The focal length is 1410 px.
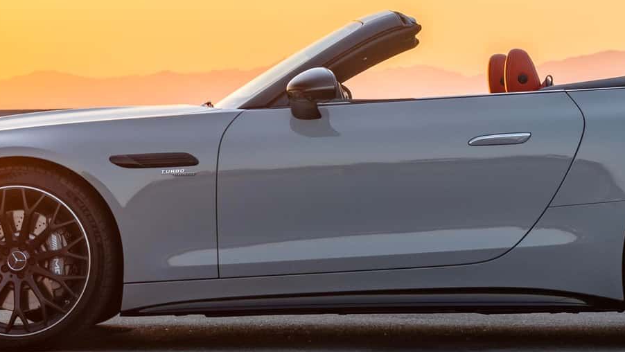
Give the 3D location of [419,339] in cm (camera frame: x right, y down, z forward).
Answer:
(52, 79, 681)

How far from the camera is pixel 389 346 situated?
6533 mm

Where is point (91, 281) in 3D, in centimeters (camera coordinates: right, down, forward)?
(-96, 46, 620)

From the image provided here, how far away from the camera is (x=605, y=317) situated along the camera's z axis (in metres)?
7.94

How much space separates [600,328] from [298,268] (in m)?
1.98

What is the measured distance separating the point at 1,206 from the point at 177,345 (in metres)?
1.06

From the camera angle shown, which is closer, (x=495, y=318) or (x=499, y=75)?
(x=499, y=75)

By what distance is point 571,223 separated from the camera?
605cm

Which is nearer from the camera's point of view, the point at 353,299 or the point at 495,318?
the point at 353,299

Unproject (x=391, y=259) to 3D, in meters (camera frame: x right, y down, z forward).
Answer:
(0.34, 0.36, 6.04)

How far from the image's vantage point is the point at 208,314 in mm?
6206

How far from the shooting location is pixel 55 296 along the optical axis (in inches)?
248

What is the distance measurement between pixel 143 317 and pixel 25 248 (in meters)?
2.06

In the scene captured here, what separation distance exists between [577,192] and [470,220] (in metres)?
0.49

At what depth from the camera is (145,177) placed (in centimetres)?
620

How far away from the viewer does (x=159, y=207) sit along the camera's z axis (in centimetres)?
619

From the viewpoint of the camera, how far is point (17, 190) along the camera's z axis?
249 inches

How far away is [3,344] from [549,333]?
264 cm

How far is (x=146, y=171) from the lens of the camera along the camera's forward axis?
6.21m

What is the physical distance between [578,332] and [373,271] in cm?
151
